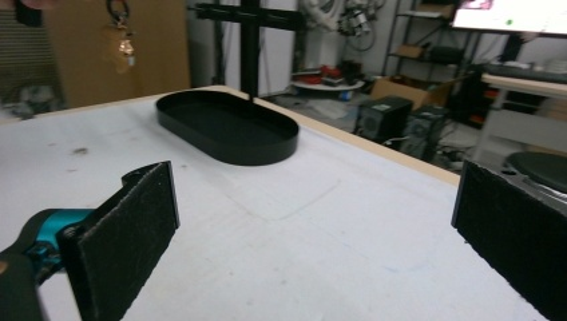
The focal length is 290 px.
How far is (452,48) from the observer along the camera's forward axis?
257.3 centimetres

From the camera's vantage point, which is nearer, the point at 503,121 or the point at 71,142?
the point at 71,142

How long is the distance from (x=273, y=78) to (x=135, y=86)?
1.139 meters

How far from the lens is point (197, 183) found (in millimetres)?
358

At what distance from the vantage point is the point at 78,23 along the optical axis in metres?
1.653

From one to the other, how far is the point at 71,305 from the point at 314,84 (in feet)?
9.608

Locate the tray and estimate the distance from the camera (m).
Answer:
[229, 127], 0.516 m

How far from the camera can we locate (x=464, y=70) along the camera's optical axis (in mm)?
2567

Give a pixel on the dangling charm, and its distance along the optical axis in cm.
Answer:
(122, 40), 33.1 cm

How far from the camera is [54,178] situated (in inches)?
13.78

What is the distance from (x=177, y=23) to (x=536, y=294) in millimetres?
2312

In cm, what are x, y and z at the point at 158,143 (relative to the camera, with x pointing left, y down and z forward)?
(19.3, -2.7, 44.9)

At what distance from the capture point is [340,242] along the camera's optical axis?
284 millimetres

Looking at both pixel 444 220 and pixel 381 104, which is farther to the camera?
pixel 381 104

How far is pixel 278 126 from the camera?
51.4cm

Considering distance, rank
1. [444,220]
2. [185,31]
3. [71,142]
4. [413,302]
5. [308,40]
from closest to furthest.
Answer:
[413,302]
[444,220]
[71,142]
[185,31]
[308,40]

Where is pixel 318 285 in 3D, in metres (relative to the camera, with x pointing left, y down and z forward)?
(-0.030, 0.103, 0.239)

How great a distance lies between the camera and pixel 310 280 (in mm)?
244

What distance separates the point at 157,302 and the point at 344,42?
3.496 m
